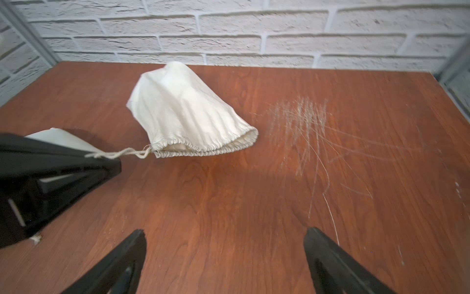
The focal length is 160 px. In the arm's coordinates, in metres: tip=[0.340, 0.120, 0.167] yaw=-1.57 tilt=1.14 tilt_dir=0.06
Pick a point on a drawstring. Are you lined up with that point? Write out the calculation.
Drawstring: at (111, 155)
Going straight down, the gripper lands at: (240, 264)
Gap right in the image ≈ -0.130 m
Gap up in the image ≈ 0.081 m
Image right, in the arm's axes = (cos(yaw), sin(yaw)) = (cos(-1.57), sin(-1.57)) = (0.001, -1.000)
Image up, in the arm's axes = (-sin(yaw), cos(yaw)) = (1.000, 0.001)
Move = gap right × image right + gap up × image up = -0.130 × (0.001, -1.000) + 0.081 × (1.000, 0.001) = (0.081, 0.130) m
Goal = tip + move = (0.340, 0.120) + (0.081, 0.130) = (0.421, 0.250) m
Length of the move = √(0.081² + 0.130²) = 0.153 m
Lined up (within 0.02 m)? 0.153 ≥ 0.02, so no
